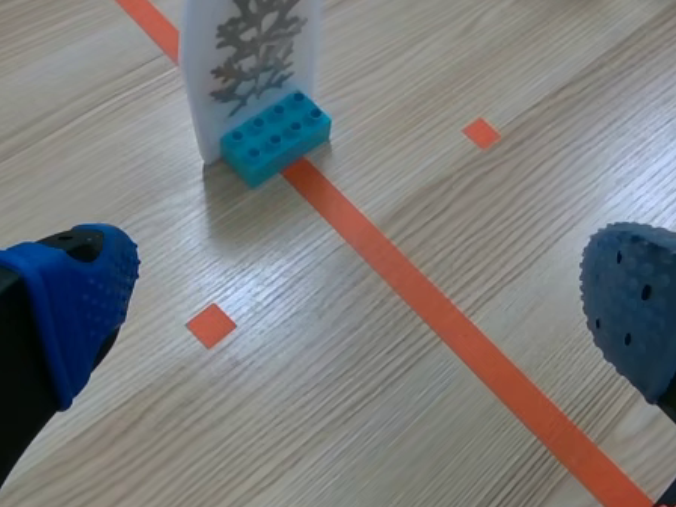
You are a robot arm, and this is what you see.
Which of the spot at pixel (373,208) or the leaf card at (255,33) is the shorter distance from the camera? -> The leaf card at (255,33) is in front.
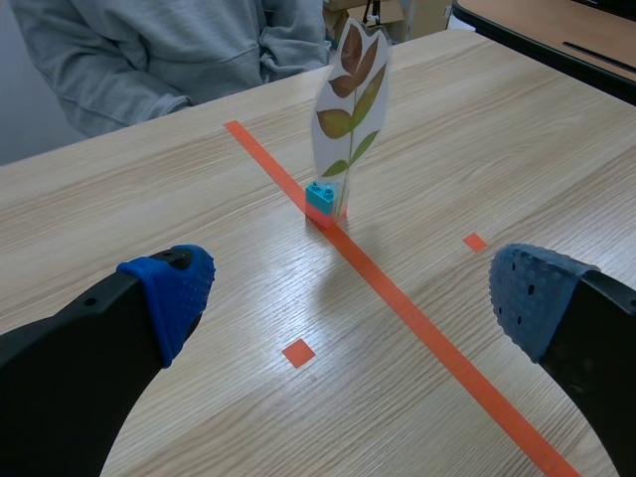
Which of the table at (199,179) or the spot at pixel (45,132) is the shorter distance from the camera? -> The table at (199,179) is in front.
